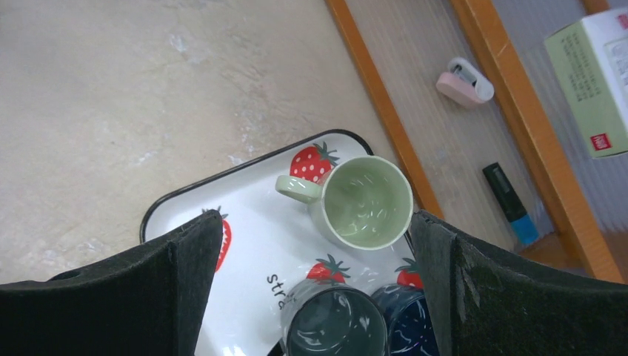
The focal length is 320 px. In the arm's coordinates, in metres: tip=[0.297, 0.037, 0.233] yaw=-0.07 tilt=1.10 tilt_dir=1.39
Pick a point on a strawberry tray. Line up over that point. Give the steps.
Strawberry tray: pixel (275, 251)
Where the gripper would land: (278, 233)
Gap right in the picture ≈ -0.003 m
Gap up in the picture ≈ -0.020 m
Picture right, in the arm's axes = (cos(yaw), sin(yaw)) = (cos(-0.07), sin(-0.07)) = (0.998, -0.070)
Picture up, in the arm's axes = (-sin(yaw), cos(yaw)) = (0.070, 0.998)
Move = gap right * picture right + gap up * picture up = -0.003 * (0.998, -0.070) + (-0.020) * (0.070, 0.998) = (-0.004, -0.020) m
New position = tip + move = (0.297, 0.037) + (-0.004, -0.020) = (0.293, 0.017) m
Distance to move = sqrt((-0.004)^2 + (-0.020)^2) = 0.02040 m
Lined up already (within 0.02 m)? 0.02040 >= 0.02, so no
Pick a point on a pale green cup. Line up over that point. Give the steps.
Pale green cup: pixel (358, 200)
Where the gripper would land: (278, 233)
Gap right in the picture ≈ 0.092 m
Gap up in the picture ≈ 0.037 m
Picture right, in the arm's axes = (cos(yaw), sin(yaw)) = (cos(-0.07), sin(-0.07)) = (0.998, -0.070)
Picture up, in the arm's axes = (-sin(yaw), cos(yaw)) = (0.070, 0.998)
Move = gap right * picture right + gap up * picture up = 0.092 * (0.998, -0.070) + 0.037 * (0.070, 0.998) = (0.094, 0.030) m
New position = tip + move = (0.297, 0.037) + (0.094, 0.030) = (0.391, 0.067) m
Distance to move = sqrt(0.094^2 + 0.030^2) = 0.099 m
Lined up already (within 0.02 m)? 0.099 >= 0.02, so no
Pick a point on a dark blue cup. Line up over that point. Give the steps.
Dark blue cup: pixel (400, 300)
Where the gripper would land: (278, 233)
Gap right in the picture ≈ 0.112 m
Gap up in the picture ≈ -0.065 m
Picture right, in the arm's axes = (cos(yaw), sin(yaw)) = (cos(-0.07), sin(-0.07)) = (0.998, -0.070)
Picture up, in the arm's axes = (-sin(yaw), cos(yaw)) = (0.070, 0.998)
Move = gap right * picture right + gap up * picture up = 0.112 * (0.998, -0.070) + (-0.065) * (0.070, 0.998) = (0.107, -0.073) m
New position = tip + move = (0.297, 0.037) + (0.107, -0.073) = (0.404, -0.036) m
Distance to move = sqrt(0.107^2 + (-0.073)^2) = 0.130 m
Lined up already (within 0.02 m)? 0.130 >= 0.02, so no
